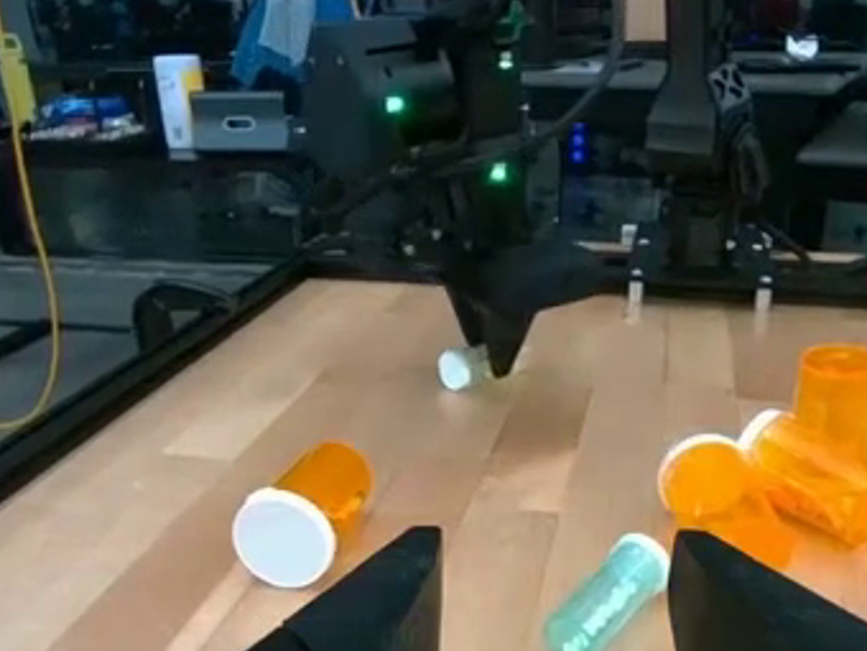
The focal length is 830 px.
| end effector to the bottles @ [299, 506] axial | 22 cm |
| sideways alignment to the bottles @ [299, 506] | left: 9 cm |
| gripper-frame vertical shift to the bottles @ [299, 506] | down: 10 cm |
